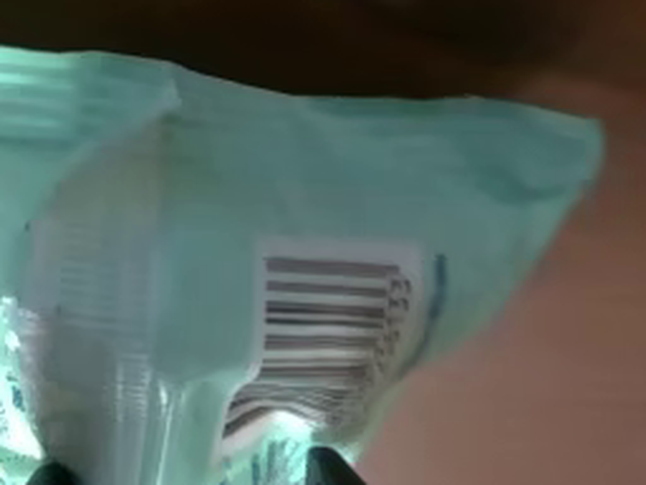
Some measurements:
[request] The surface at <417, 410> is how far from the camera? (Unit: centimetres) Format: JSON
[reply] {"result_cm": 12.1}
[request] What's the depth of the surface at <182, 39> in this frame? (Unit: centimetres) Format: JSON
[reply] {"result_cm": 8.2}
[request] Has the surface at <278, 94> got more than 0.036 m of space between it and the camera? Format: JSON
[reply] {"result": true}
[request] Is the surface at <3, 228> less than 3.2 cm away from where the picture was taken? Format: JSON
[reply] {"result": false}
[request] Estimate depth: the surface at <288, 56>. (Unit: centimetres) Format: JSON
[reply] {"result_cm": 8.4}
